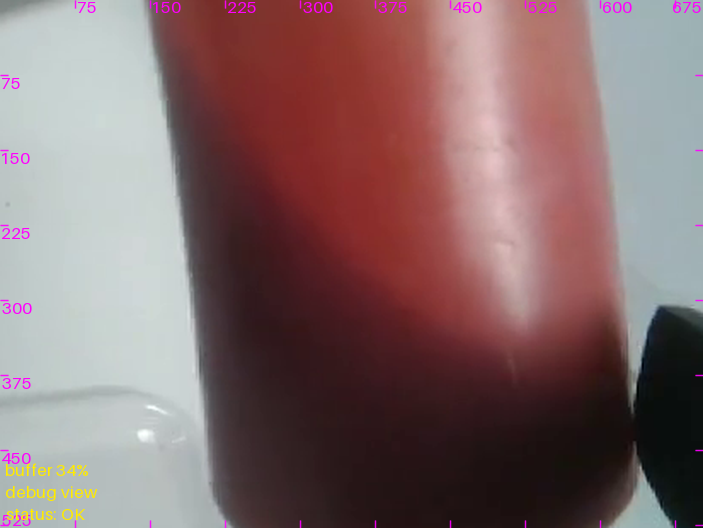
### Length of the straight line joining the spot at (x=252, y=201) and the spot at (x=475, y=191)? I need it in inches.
1.0

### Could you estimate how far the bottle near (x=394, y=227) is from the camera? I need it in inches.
3.7

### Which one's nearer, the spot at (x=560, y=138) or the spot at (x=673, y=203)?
spot at (x=560, y=138)

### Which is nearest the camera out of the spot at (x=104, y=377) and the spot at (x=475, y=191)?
spot at (x=475, y=191)

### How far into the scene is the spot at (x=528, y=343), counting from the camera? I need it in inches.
3.6

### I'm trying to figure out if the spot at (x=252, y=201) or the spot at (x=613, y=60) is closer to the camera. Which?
spot at (x=252, y=201)

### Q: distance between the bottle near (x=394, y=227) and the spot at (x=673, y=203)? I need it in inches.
10.6

